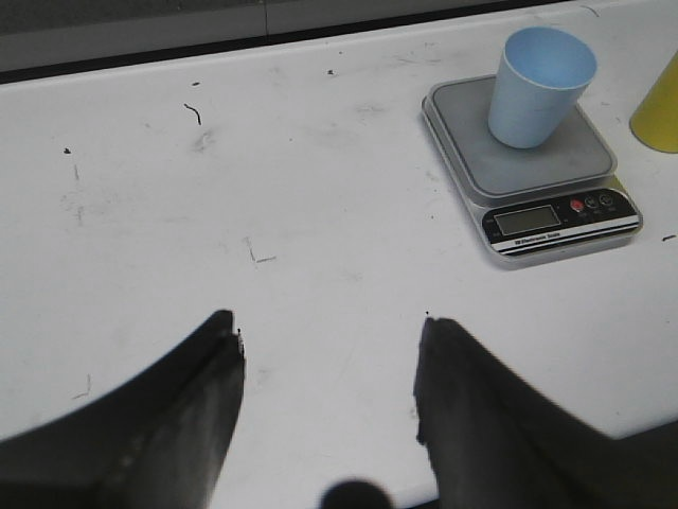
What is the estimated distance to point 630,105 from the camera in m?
0.572

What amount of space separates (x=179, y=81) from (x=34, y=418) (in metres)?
0.354

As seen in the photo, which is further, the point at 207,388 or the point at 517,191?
the point at 517,191

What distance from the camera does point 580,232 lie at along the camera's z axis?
1.475 feet

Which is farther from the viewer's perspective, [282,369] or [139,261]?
[139,261]

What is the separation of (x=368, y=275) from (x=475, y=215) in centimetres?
10.9

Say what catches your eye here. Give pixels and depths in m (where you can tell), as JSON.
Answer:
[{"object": "blue cup", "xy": [538, 85]}, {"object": "scale", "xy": [529, 175], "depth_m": 0.462}]

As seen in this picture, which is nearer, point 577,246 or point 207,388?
point 207,388

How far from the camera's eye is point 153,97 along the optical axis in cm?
54.8

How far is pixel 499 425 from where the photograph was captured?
8.1 cm

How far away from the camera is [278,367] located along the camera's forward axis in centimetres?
39.5

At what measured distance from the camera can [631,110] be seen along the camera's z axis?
1.860ft

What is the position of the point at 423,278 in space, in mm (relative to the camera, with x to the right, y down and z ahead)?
(71, 40, 442)

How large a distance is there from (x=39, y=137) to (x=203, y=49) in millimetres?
197

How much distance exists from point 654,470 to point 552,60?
1.460ft

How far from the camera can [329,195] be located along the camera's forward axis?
487 millimetres

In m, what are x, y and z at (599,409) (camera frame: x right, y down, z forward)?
(0.192, 0.132, 0.388)

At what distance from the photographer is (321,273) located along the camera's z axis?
441mm
